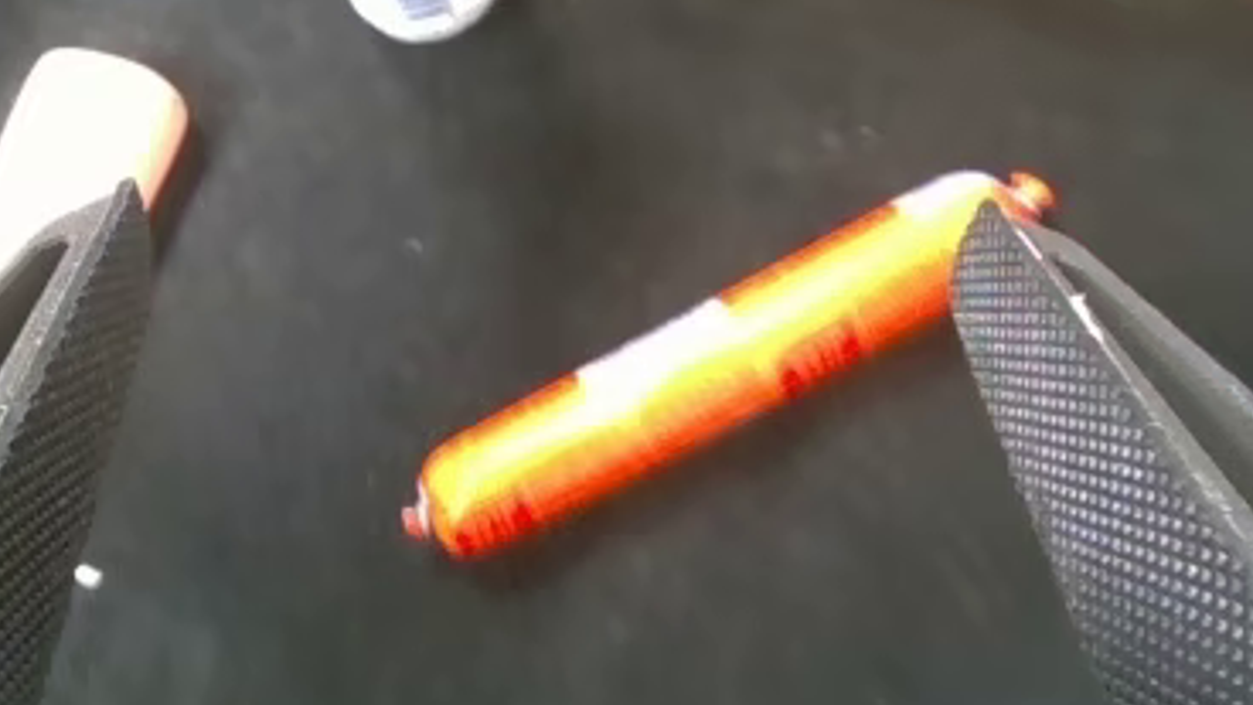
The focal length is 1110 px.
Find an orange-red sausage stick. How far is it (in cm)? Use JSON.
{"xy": [716, 359], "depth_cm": 27.0}
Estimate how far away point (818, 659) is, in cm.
26.4
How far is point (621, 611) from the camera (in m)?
0.280
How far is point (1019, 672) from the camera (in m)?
0.252
